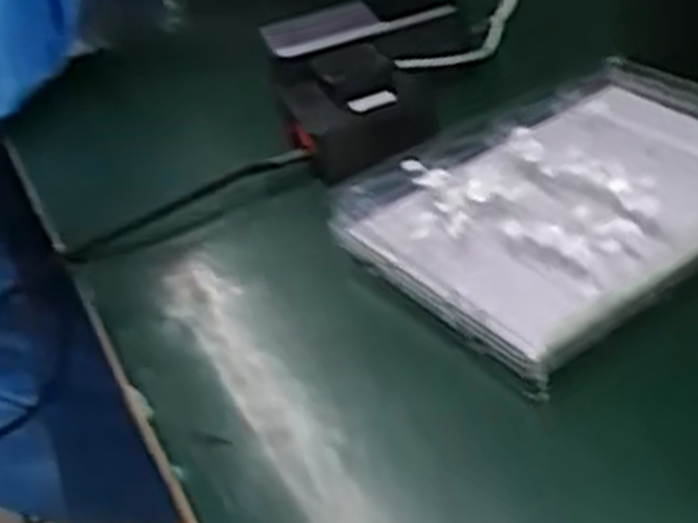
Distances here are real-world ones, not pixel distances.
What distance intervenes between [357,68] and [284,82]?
0.177ft

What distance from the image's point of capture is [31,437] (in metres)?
1.070

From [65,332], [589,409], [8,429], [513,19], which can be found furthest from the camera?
[8,429]

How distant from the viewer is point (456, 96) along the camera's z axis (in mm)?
698

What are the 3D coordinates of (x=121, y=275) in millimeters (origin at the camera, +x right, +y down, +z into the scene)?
(-125, 9, 620)

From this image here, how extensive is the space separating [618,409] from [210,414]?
186 millimetres

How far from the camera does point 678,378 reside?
0.458m

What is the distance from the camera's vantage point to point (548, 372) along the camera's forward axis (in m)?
0.448

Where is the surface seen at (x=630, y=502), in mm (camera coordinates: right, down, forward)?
(132, 114, 472)

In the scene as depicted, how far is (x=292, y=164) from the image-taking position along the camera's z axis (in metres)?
0.640

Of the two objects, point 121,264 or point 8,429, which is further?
point 8,429

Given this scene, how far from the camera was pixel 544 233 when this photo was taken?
0.502 meters

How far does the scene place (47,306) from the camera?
3.046ft

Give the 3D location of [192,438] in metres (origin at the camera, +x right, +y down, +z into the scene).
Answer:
(-0.068, 0.079, 0.479)

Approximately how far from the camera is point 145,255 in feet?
2.068

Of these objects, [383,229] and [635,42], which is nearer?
[383,229]

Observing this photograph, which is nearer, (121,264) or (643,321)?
(643,321)

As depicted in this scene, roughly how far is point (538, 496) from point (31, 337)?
2.009 feet

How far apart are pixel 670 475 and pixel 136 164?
53.8cm

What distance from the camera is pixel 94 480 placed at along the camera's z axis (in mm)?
1079

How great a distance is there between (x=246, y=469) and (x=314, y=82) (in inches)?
12.09

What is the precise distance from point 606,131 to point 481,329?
0.551ft

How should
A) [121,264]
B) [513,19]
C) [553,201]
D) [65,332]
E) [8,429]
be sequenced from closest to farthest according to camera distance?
[553,201], [121,264], [513,19], [65,332], [8,429]
